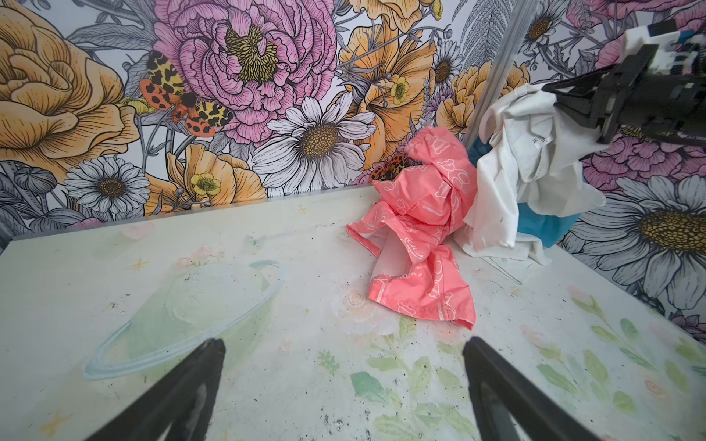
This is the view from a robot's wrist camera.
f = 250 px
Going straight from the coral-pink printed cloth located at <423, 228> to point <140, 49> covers 60.0 cm.
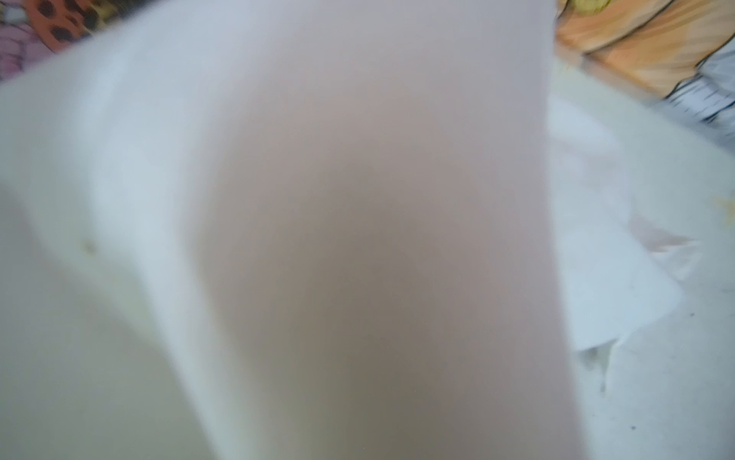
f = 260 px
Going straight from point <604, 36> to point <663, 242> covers 19.0 cm.
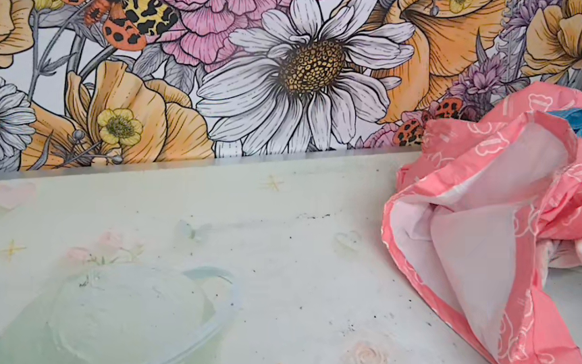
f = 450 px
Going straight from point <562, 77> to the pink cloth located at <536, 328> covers 58.2 cm.
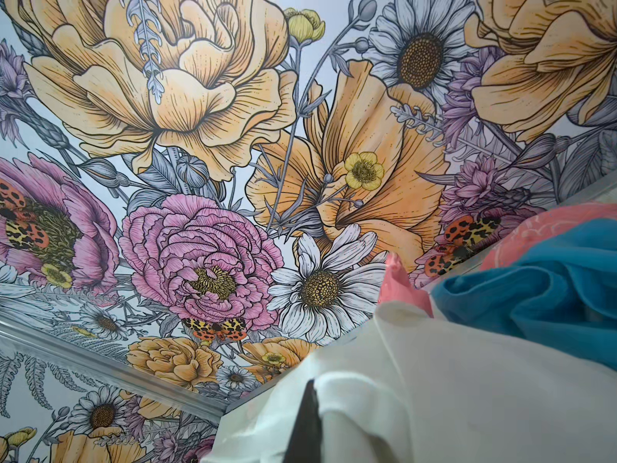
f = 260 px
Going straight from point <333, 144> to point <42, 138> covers 43.9 cm.
